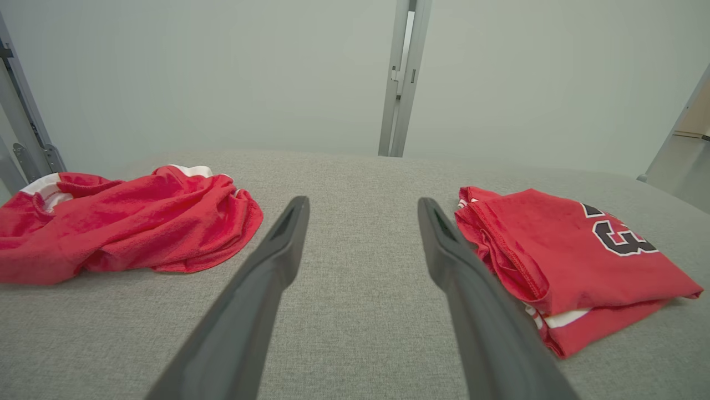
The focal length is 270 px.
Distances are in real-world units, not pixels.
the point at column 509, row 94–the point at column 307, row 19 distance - 60.2 cm
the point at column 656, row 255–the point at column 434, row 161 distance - 32.4 cm
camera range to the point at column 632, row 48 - 73.3 cm
